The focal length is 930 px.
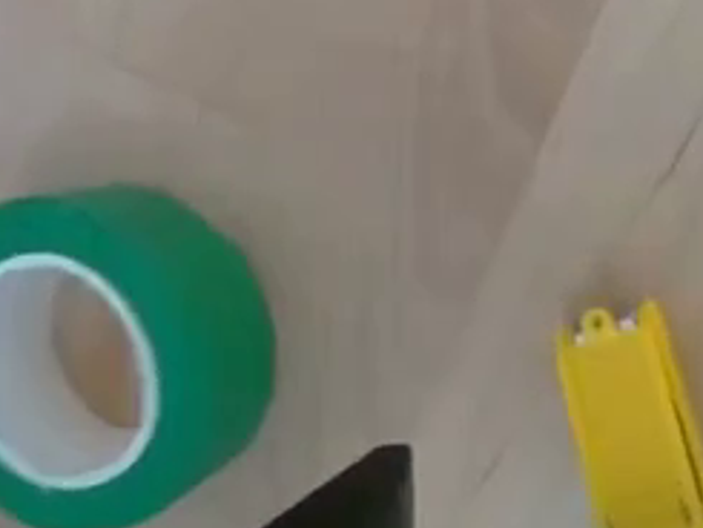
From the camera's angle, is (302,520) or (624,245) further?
(624,245)

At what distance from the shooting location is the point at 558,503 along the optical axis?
16.1 cm

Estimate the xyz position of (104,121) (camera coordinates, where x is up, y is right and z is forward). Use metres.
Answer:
(0.027, -0.046, 0.188)

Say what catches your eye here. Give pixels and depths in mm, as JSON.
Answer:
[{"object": "green tape roll", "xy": [90, 360], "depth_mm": 195}]

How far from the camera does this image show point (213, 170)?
0.18m

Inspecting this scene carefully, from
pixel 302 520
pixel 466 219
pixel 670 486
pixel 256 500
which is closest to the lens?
pixel 302 520

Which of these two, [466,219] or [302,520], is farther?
[466,219]

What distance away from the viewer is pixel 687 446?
139 mm

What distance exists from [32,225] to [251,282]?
0.04 metres

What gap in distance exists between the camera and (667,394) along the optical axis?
0.456 feet

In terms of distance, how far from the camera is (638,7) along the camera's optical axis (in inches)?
5.72

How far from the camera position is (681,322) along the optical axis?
0.488ft

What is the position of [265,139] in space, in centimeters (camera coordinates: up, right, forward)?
(2.3, -1.5, 17.4)

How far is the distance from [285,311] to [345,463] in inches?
1.22

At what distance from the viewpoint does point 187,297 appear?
162 mm

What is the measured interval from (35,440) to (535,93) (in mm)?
110

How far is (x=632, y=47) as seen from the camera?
0.15 meters
